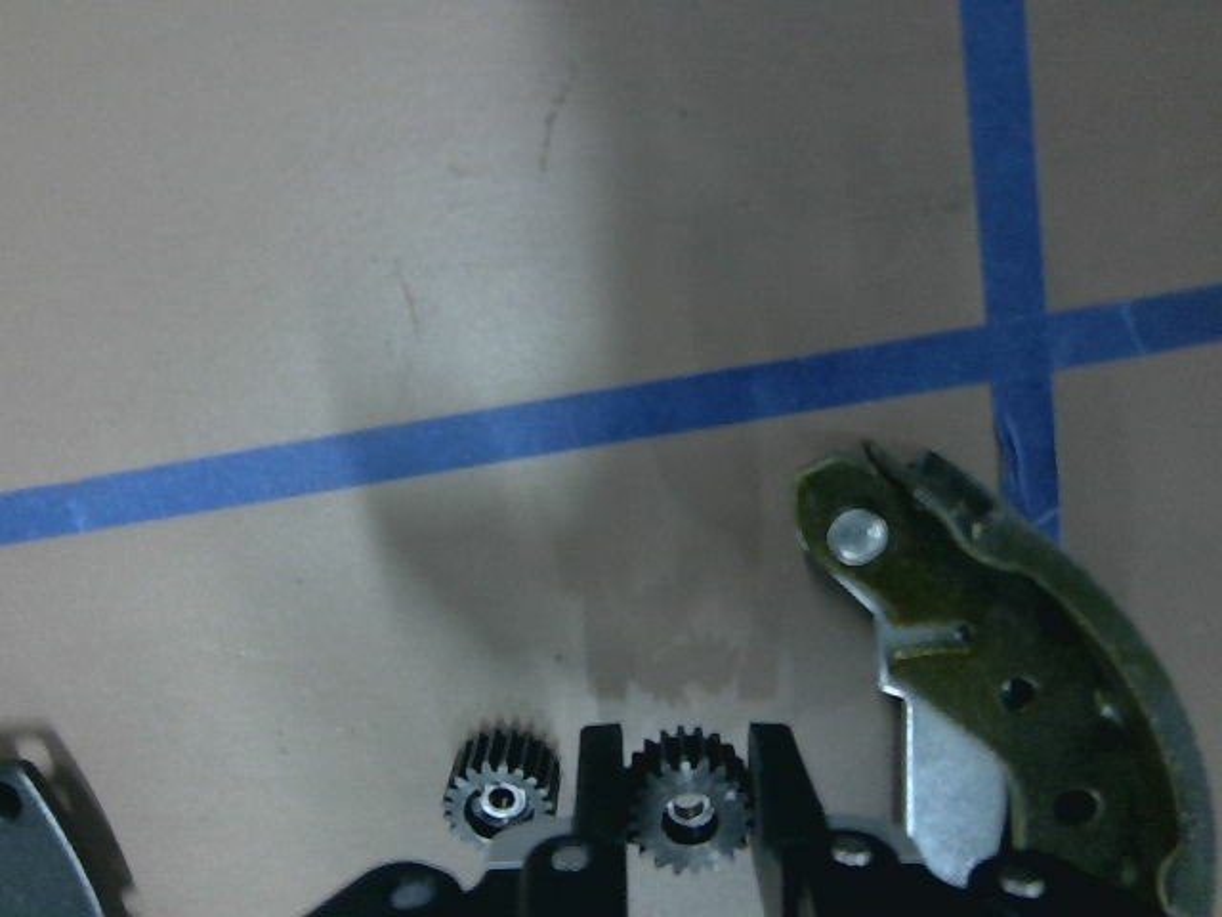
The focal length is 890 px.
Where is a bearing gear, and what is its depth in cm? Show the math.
Pixel: (690, 774)
Edges: (690, 734), (690, 868)
Apparent span = 868 - 734 = 134 px
Actual span ≈ 2.1 cm
Depth = focal length × actual span / apparent span = 890 × 2.1 / 134 = 13.9 cm
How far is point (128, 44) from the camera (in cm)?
14.0
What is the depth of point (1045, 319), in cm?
15.0
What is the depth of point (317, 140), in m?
0.144
